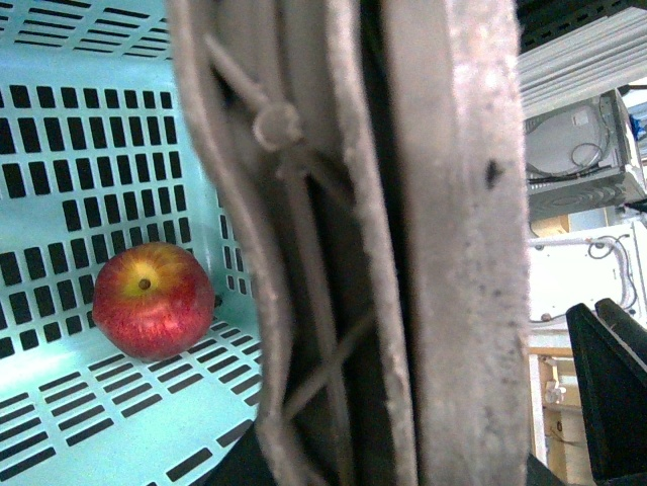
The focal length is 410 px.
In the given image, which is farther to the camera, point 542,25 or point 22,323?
point 542,25

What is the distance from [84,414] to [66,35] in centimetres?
21.6

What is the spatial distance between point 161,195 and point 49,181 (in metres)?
0.073

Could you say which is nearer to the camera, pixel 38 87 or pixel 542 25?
pixel 38 87

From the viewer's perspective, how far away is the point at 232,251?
12.90 inches

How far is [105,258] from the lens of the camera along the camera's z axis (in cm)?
28.4

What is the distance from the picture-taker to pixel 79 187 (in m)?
0.266

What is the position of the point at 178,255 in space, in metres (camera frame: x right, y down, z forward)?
(-0.097, 0.005, 0.269)

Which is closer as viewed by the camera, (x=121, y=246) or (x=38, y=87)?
(x=38, y=87)

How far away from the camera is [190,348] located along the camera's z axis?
28.6cm

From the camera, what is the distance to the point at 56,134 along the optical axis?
25.0 cm

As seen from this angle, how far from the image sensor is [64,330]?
273mm

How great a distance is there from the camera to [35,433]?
22.8 centimetres

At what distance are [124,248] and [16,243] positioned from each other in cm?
6.4

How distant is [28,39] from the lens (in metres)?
0.212

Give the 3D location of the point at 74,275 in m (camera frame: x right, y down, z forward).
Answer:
(-0.169, 0.019, 0.272)

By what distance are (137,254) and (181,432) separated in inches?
4.42
